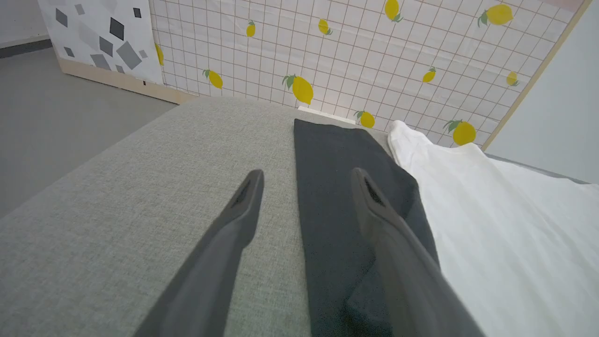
Taking depth into account, what's the distance between the surface at (535, 304) and the surface at (61, 112)?
Answer:
Close to 135.4 cm.
What is the distance between the camera and the surface at (55, 124)?
Answer:
About 81.5 cm from the camera.
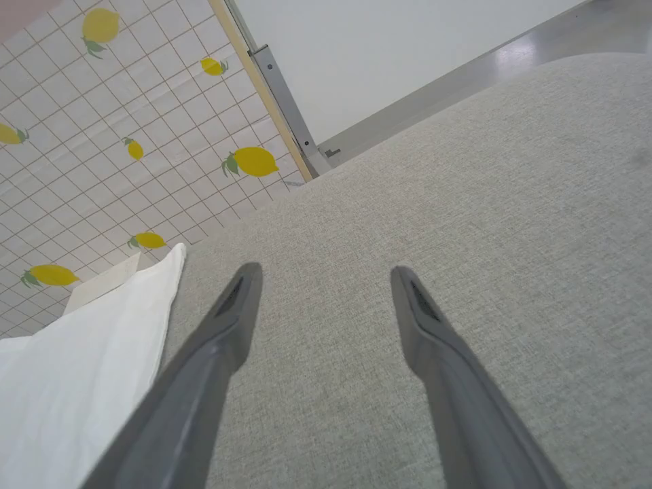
Taking depth into account, what's the distance between the surface at (280, 132) and the surface at (452, 428)?
Answer:
Close to 74.6 cm.
What is the distance between the camera and the surface at (9, 155)?
Answer:
About 62.5 cm from the camera.
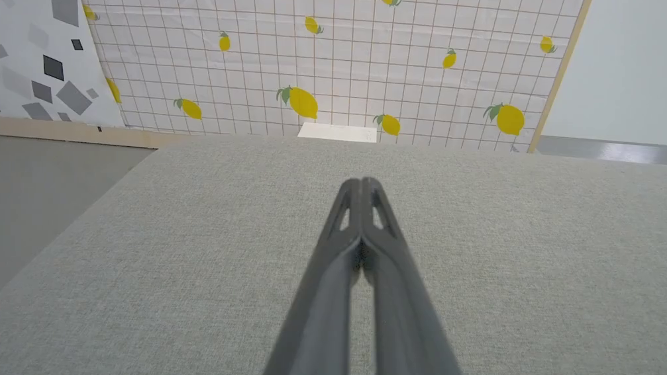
Taking depth into account, what's the distance between the surface at (556, 368) and the surface at (227, 363)?
Answer:
Close to 20.0 cm.
What is the distance between the camera and the surface at (541, 333)?
Answer:
About 21.2 cm from the camera.
